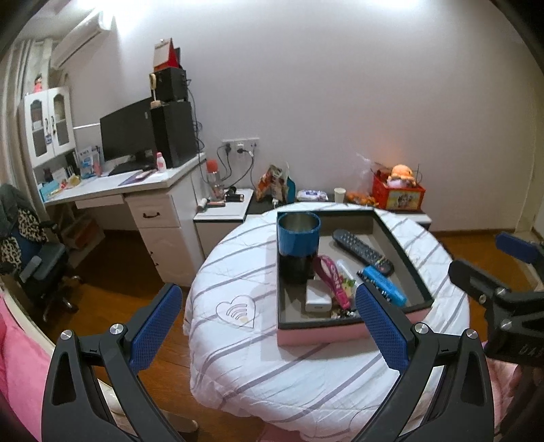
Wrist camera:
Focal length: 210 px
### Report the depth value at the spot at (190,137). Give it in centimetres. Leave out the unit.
112.0

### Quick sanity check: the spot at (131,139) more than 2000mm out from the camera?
No

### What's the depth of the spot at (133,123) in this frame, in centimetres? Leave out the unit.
103.9

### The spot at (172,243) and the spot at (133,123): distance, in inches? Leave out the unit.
32.7

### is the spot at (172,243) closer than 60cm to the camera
No

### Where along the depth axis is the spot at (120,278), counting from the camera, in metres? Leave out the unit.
1.268

